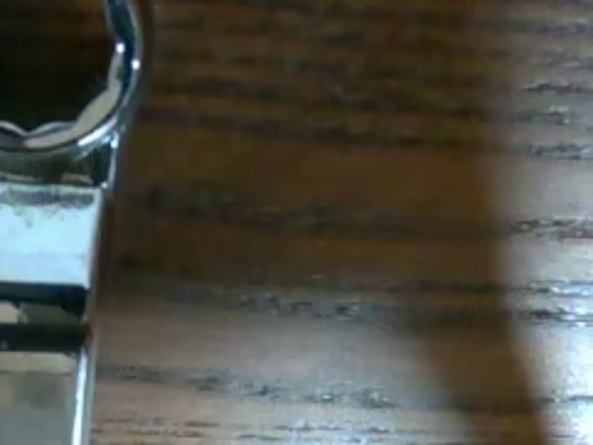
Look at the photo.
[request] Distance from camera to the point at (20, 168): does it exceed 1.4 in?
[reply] Yes
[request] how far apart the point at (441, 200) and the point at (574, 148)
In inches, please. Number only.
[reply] 0.5
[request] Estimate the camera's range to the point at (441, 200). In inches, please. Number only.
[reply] 3.1
